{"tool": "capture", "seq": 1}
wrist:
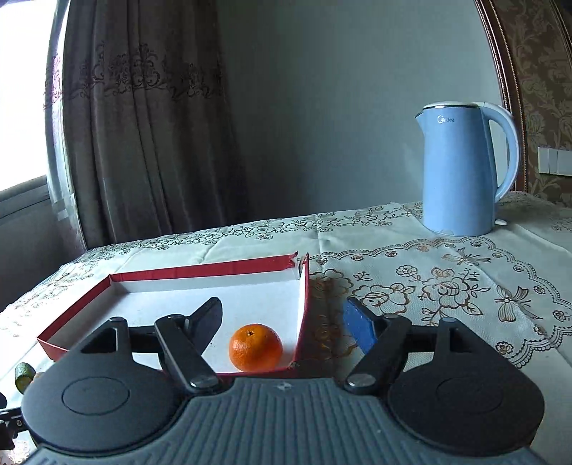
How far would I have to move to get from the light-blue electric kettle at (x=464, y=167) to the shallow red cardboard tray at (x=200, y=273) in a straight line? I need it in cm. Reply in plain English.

Taking depth into account, the light-blue electric kettle at (x=464, y=167) and the shallow red cardboard tray at (x=200, y=273) are 43.7 centimetres apart.

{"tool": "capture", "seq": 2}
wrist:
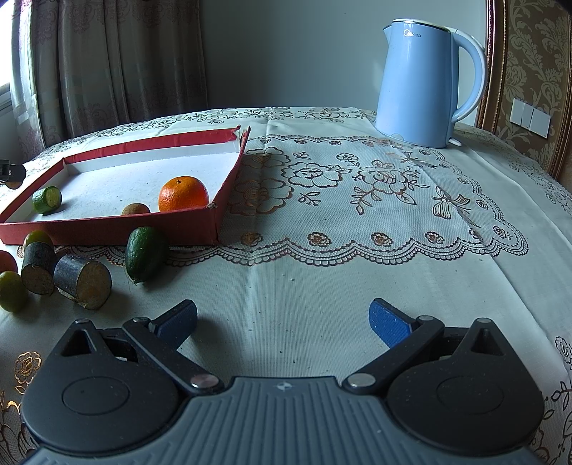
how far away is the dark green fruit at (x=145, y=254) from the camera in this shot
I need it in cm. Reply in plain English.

The dark green fruit at (x=145, y=254) is at a depth of 16.1 centimetres.

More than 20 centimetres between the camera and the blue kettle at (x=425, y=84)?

yes

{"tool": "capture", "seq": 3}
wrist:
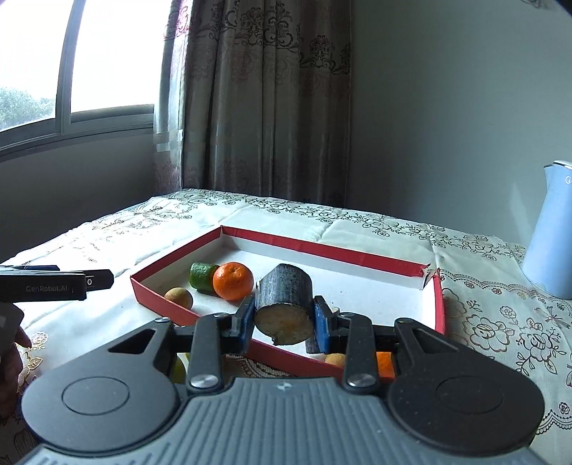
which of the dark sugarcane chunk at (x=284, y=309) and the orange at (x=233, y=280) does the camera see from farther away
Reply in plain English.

Of the dark sugarcane chunk at (x=284, y=309) and the orange at (x=233, y=280), the one sitting further away is the orange.

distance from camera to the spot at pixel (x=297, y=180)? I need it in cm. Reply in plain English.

The camera depth at the spot at pixel (x=297, y=180) is 111.5 centimetres.

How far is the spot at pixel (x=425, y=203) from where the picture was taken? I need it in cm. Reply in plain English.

Measured from the camera, the spot at pixel (x=425, y=203) is 101.1 centimetres away.

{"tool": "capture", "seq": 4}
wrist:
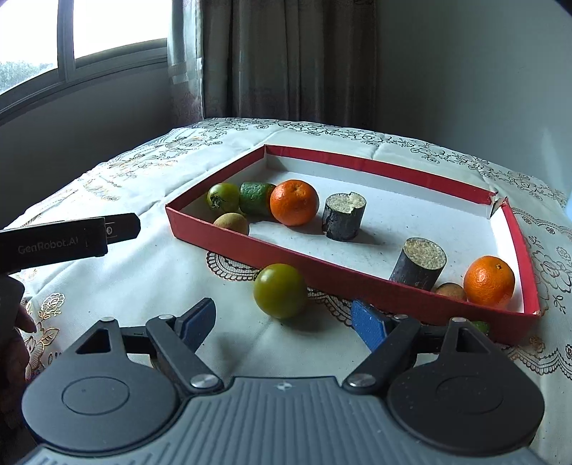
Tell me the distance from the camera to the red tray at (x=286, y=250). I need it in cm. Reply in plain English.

The red tray at (x=286, y=250) appears at a camera distance of 16.9 centimetres.

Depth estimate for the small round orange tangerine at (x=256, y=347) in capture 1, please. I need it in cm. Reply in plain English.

Measured from the camera, the small round orange tangerine at (x=256, y=347) in capture 1 is 18.9 centimetres away.

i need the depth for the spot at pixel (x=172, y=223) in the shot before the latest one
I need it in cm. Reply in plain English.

From the lens, the spot at pixel (x=172, y=223) in the shot before the latest one is about 49.9 centimetres away.

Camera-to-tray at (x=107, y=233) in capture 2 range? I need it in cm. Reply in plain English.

Measured from the camera, the tray at (x=107, y=233) in capture 2 is 18.0 centimetres away.

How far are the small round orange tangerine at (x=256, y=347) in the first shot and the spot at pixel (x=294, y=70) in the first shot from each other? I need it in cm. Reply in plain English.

The distance from the small round orange tangerine at (x=256, y=347) in the first shot to the spot at pixel (x=294, y=70) in the first shot is 114.9 centimetres.

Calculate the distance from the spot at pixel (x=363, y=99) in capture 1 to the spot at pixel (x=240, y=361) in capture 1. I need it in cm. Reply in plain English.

Taking depth into account, the spot at pixel (x=363, y=99) in capture 1 and the spot at pixel (x=240, y=361) in capture 1 are 101.6 centimetres apart.

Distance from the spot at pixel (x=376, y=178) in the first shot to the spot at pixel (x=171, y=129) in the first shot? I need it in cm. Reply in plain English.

Measured in 3D, the distance from the spot at pixel (x=171, y=129) in the first shot to the spot at pixel (x=376, y=178) in the first shot is 82.0 centimetres.

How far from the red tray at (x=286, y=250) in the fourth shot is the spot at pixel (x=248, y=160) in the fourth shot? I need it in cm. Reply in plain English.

The distance of the spot at pixel (x=248, y=160) in the fourth shot from the red tray at (x=286, y=250) in the fourth shot is about 18.5 centimetres.

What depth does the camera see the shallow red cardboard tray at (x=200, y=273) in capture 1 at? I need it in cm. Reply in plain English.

The image puts the shallow red cardboard tray at (x=200, y=273) in capture 1 at a depth of 34.8 centimetres.

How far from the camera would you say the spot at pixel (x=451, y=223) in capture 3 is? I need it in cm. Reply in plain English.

The distance from the camera to the spot at pixel (x=451, y=223) in capture 3 comes out to 93.3 centimetres.

